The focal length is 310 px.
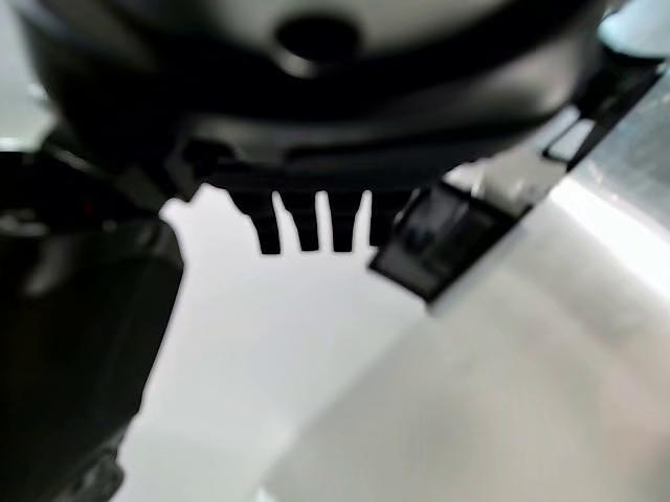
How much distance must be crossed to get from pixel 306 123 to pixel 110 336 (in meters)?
0.055

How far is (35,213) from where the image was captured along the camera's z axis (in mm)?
53

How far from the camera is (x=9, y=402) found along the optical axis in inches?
2.19

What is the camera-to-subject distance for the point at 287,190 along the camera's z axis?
78 millimetres

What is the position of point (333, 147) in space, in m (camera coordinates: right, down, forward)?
(0.000, -0.022, 0.062)

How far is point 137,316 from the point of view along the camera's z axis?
6.7 centimetres

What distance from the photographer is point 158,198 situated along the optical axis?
0.219 ft

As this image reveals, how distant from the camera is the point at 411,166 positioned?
69mm

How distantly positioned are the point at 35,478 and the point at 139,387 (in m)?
0.026

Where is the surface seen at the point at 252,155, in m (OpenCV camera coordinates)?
(-0.016, -0.021, 0.063)

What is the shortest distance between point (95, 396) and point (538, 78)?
0.098m

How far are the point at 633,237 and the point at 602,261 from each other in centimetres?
2.5

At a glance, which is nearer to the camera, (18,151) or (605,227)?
(18,151)

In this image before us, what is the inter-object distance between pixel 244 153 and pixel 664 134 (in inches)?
13.66

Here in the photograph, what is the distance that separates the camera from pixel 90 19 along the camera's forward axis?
0.147ft

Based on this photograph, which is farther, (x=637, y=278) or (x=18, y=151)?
(x=637, y=278)

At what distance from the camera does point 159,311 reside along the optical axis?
2.85 inches

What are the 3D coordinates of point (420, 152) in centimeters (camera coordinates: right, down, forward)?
(1.7, -2.2, 6.4)

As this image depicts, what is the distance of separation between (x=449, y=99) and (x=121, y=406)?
0.090m

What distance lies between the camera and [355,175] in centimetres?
7.2

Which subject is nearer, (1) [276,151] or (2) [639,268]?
(1) [276,151]
